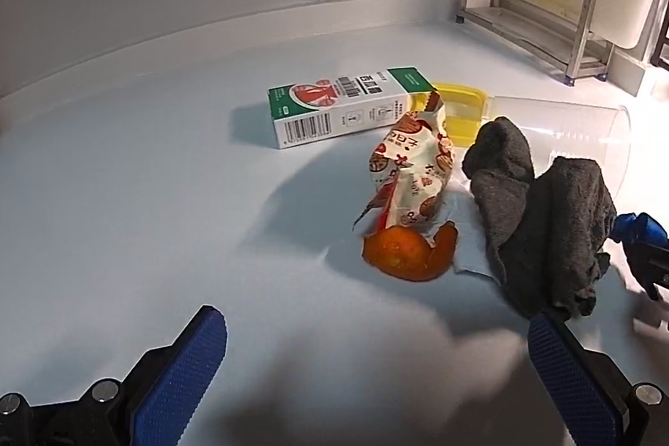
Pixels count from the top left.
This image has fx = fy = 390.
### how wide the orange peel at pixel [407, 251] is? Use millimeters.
about 27 millimeters

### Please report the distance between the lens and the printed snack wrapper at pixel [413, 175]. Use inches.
about 7.0 inches

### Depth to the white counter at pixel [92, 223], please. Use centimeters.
about 21.2 centimeters

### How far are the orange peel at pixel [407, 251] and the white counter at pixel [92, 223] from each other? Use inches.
about 8.2 inches

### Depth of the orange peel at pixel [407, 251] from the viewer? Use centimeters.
about 18.4 centimeters

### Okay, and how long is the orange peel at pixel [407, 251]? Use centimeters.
about 4.6 centimeters

